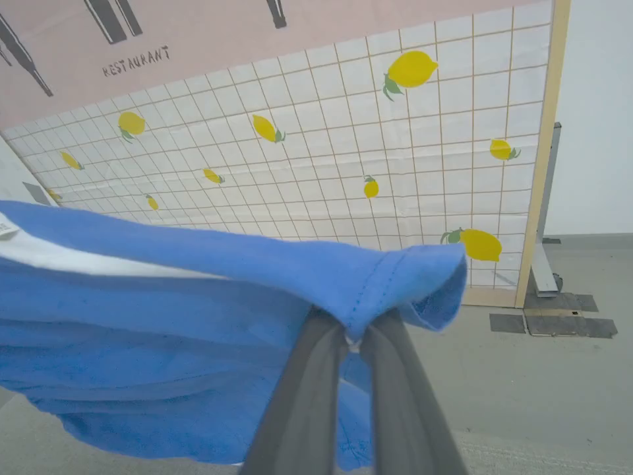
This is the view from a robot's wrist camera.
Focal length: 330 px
depth of the spot at pixel (126,207)
(Unit: m)
~0.927 m

What's the distance to the spot at pixel (567,140) from the camera position? (Unit: m)
~0.614 m

how far away is the spot at pixel (68,68) from the camera in this shot
(Unit: m)
~0.676 m

Give me the depth of the spot at pixel (522,43). (Unit: m)
~0.407 m

Which object, the spot at pixel (629,179) or the spot at pixel (275,39), has more distance to the camera?
The spot at pixel (629,179)

